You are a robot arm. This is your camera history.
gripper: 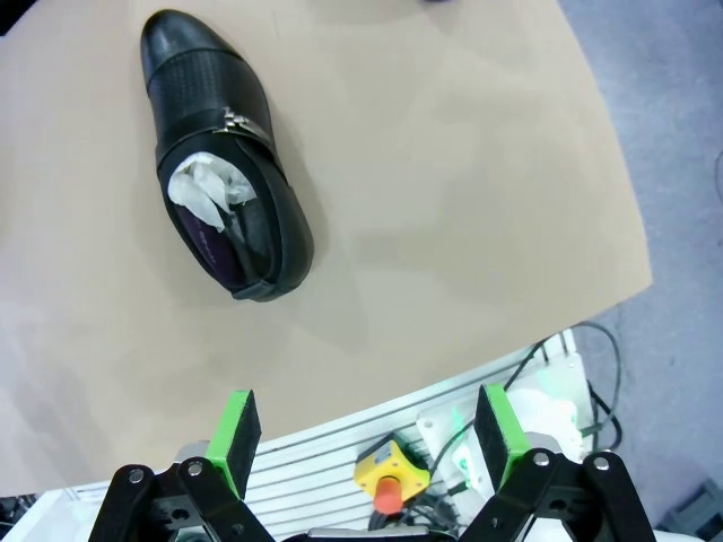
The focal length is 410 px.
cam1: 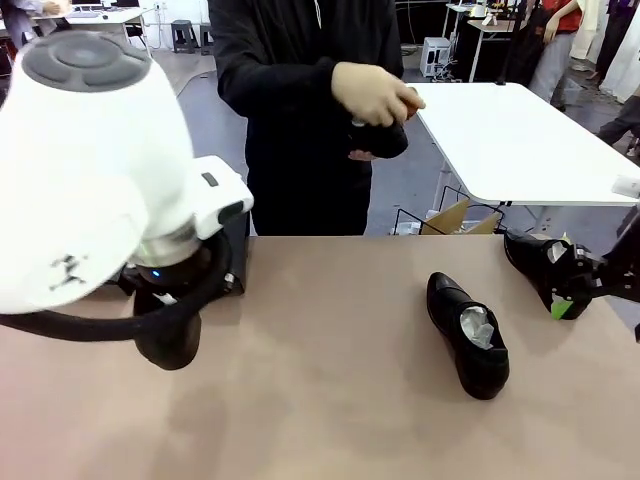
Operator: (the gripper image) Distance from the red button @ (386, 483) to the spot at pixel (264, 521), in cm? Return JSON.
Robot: {"answer_cm": 28.4}
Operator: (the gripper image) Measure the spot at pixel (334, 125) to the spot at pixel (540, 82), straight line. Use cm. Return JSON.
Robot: {"answer_cm": 18.2}
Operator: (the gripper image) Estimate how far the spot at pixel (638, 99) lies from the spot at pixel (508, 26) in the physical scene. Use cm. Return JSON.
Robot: {"answer_cm": 117.5}
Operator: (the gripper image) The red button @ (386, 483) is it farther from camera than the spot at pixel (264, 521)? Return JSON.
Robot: {"answer": false}
